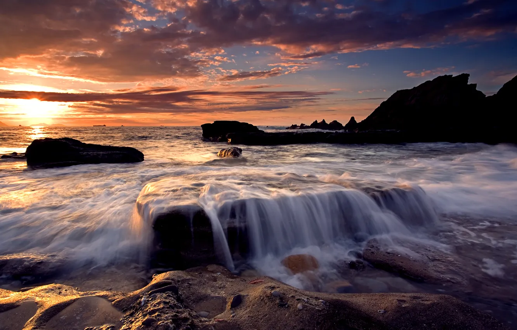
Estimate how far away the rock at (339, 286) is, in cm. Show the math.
Opposite edges: (325, 286), (353, 286)
Real size: about 33.6 cm
Apparent size = 353 - 325 = 28 px
Focal length: about 260 px
Depth = focal length * real size / apparent size = 260 * 33.6 / 28 = 312.0 cm
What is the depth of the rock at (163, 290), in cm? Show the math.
Opposite edges: (148, 292), (178, 293)
Real size: about 27.5 cm
Apparent size = sqrt((178 - 148)^2 + (293 - 292)^2) = 30 px
Depth = focal length * real size / apparent size = 260 * 27.5 / 30 = 238.3 cm
